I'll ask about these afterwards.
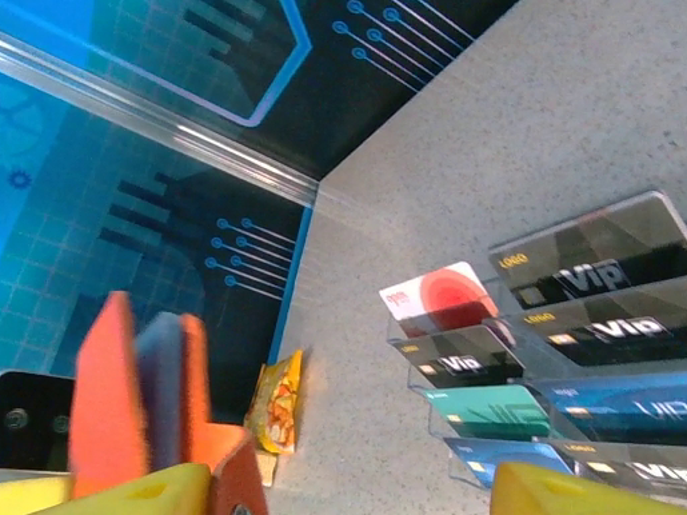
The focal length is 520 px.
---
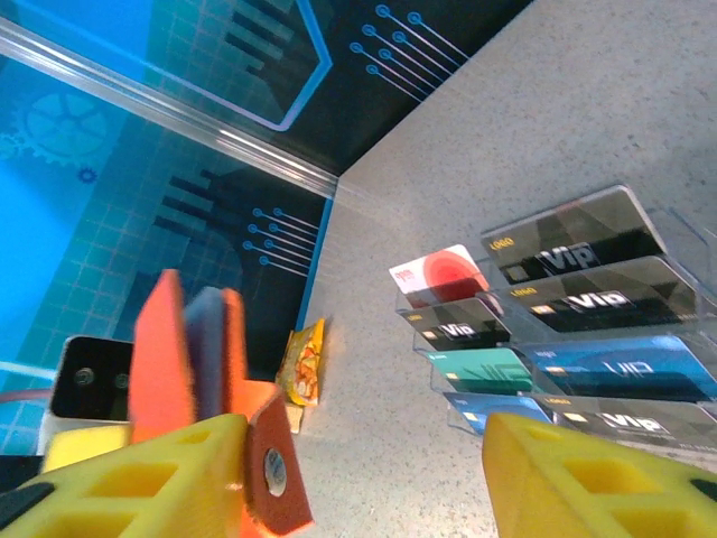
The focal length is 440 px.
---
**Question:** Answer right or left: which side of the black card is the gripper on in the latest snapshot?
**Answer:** left

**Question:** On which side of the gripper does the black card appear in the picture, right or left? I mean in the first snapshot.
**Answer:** right

